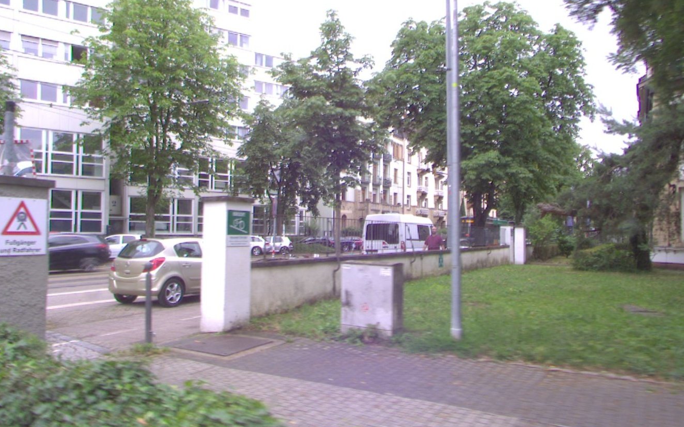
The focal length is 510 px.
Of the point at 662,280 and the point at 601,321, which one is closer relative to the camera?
the point at 601,321

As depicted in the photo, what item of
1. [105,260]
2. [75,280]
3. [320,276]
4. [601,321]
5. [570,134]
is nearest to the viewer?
[601,321]

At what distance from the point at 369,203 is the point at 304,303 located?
180 ft

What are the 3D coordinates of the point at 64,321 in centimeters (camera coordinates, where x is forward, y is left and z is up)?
(891, 483, -181)

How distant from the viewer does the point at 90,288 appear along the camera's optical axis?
45.2 feet

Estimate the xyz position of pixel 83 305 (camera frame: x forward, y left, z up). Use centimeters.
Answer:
(1138, 575, -197)

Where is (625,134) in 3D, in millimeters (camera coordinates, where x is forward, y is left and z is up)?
(17585, -9837, 2620)

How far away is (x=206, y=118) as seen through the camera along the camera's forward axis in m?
29.8

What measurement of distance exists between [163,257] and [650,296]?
10.7 metres

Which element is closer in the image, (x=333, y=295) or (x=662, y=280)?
(x=333, y=295)

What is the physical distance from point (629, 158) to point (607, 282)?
4.76m

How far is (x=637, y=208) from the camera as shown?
16.1 meters

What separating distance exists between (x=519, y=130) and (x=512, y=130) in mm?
2005

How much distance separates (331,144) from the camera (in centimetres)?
1734

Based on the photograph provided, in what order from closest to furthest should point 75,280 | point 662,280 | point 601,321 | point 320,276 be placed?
point 601,321
point 320,276
point 662,280
point 75,280

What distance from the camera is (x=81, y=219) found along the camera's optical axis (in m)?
34.8

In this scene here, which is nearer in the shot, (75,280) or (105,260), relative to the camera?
(75,280)

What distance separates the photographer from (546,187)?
143 ft

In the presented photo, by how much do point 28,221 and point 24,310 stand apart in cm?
81

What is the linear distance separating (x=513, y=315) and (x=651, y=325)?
191cm

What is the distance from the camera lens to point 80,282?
15.6 m

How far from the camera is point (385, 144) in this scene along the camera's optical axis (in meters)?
18.5

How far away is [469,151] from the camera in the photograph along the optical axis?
32.3 meters
